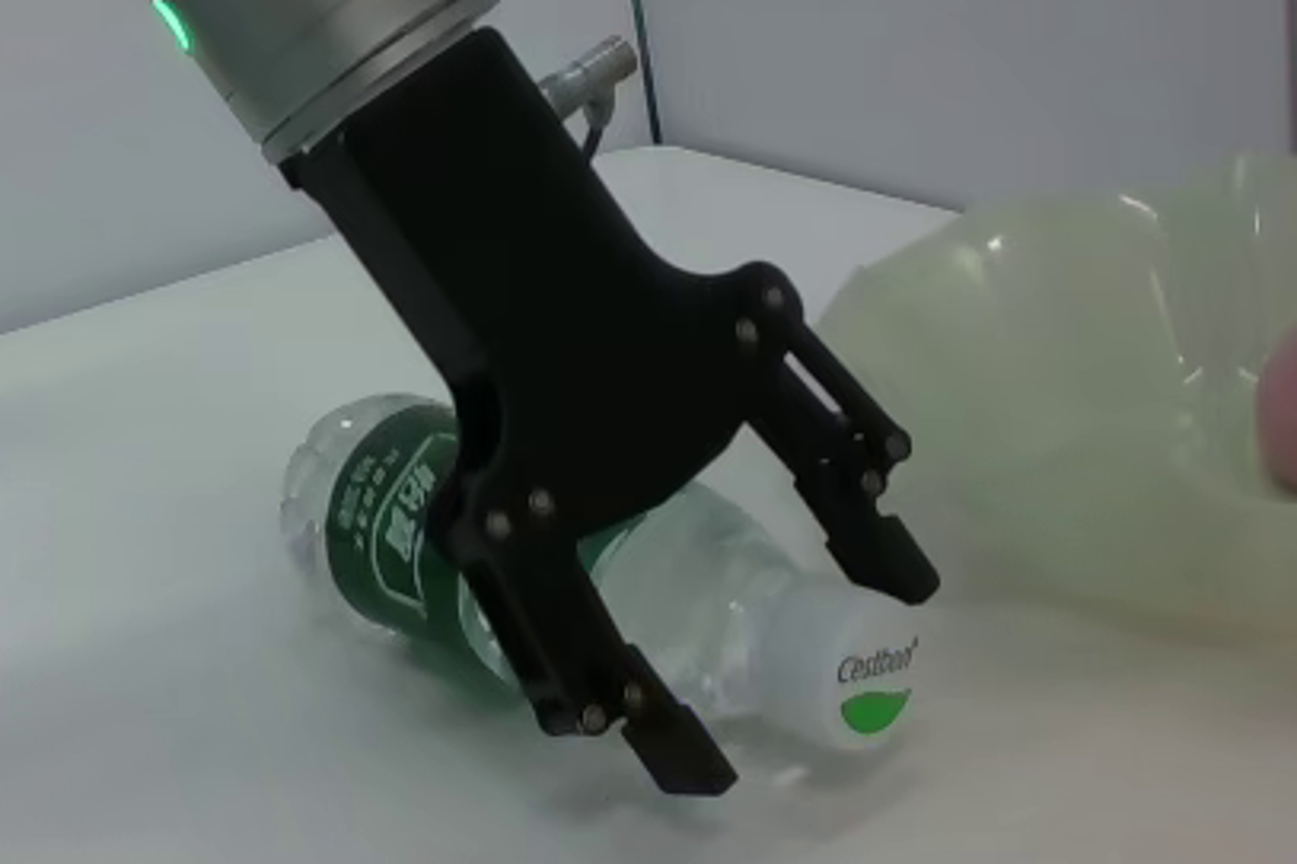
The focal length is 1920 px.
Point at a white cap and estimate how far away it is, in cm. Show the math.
Position in the image: (839, 655)
Endpoints: (760, 641), (911, 691)
Size in the image = sqrt((911 - 760)**2 + (691 - 641)**2) = 159 px
True size ~ 3.1 cm
Depth = focal length * true size / size in the image = 1920 * 3.1 / 159 = 37.4 cm
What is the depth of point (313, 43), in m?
0.345
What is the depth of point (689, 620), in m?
0.411
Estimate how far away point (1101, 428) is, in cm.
52.9
